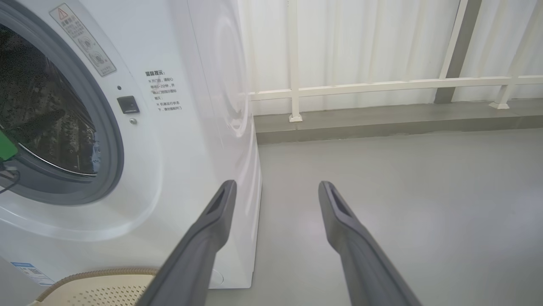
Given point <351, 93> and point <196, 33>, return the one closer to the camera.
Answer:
point <196, 33>
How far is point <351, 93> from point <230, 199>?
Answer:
about 1282 millimetres
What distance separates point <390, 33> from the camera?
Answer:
about 983 millimetres
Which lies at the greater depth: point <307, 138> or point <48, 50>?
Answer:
point <307, 138>
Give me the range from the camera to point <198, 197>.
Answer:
about 328 millimetres
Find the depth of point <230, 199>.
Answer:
about 93 millimetres
